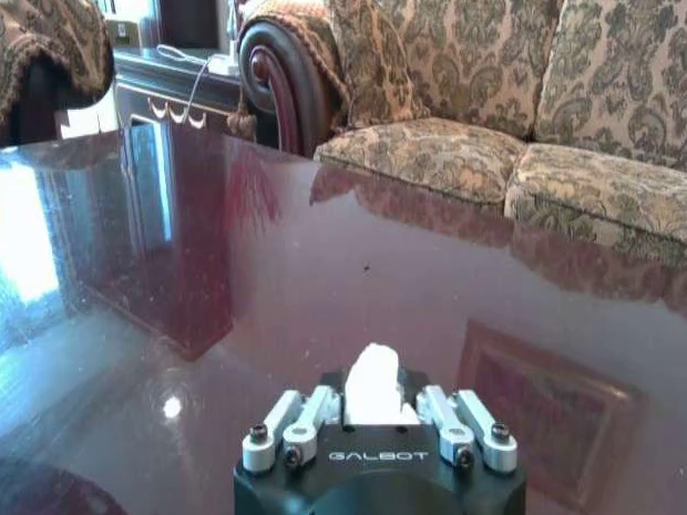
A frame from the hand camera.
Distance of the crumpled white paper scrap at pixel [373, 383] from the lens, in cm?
16.7cm.
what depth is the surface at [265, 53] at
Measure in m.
1.091m.
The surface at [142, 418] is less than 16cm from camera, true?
No.
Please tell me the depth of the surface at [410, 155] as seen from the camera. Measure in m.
0.950m.
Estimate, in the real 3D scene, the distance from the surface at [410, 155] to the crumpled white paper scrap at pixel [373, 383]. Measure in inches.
33.0in.
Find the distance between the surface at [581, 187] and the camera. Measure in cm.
77.8cm.
